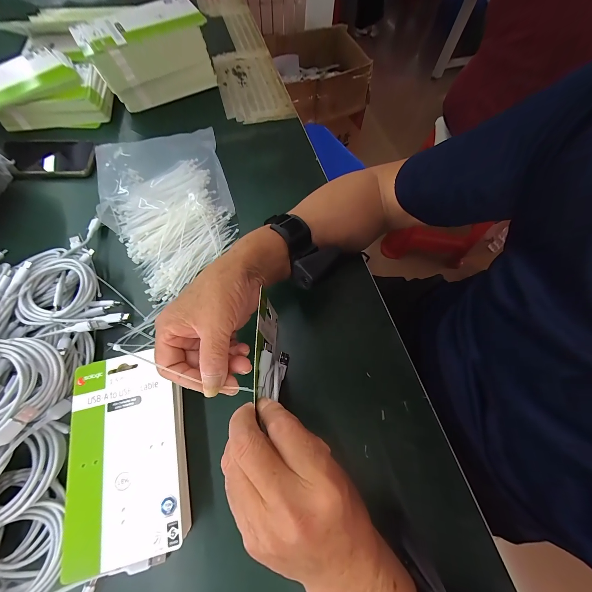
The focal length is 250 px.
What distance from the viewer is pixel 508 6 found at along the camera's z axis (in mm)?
492

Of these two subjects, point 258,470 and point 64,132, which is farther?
point 64,132

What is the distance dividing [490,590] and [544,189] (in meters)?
0.360

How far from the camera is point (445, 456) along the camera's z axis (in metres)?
0.273

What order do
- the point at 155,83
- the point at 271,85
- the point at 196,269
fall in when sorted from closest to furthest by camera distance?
the point at 196,269 → the point at 155,83 → the point at 271,85

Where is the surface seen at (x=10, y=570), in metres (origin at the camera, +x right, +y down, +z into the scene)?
(-0.251, 0.242, 0.223)

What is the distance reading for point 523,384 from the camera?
0.701ft

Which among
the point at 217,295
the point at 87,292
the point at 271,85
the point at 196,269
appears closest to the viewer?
the point at 217,295

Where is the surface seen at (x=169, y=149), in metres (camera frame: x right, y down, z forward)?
(-0.216, -0.250, 0.432)

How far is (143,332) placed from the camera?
0.321 metres

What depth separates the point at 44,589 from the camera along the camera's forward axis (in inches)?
8.47

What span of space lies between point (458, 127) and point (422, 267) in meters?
0.557

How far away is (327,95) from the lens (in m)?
0.954

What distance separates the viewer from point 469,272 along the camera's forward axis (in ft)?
3.745

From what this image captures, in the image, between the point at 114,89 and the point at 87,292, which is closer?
the point at 87,292

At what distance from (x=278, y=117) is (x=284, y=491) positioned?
548 millimetres

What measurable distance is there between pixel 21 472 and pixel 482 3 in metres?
2.115

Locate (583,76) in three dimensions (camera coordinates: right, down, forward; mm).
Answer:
(207, -158, 183)

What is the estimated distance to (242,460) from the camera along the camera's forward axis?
0.157 meters

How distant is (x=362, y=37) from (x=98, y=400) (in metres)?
1.931

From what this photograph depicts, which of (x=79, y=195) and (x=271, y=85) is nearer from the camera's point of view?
(x=79, y=195)

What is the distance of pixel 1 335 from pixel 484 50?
1.014 m

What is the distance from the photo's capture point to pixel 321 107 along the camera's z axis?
102.0 cm
